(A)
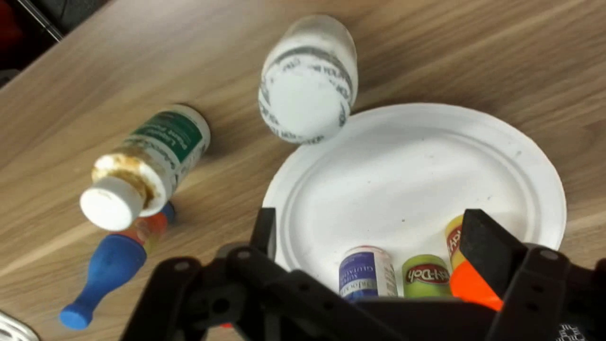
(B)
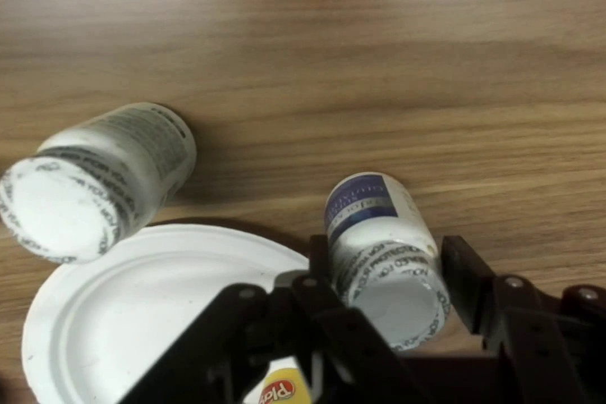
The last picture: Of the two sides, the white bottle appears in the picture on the left.
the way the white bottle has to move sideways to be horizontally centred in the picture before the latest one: right.
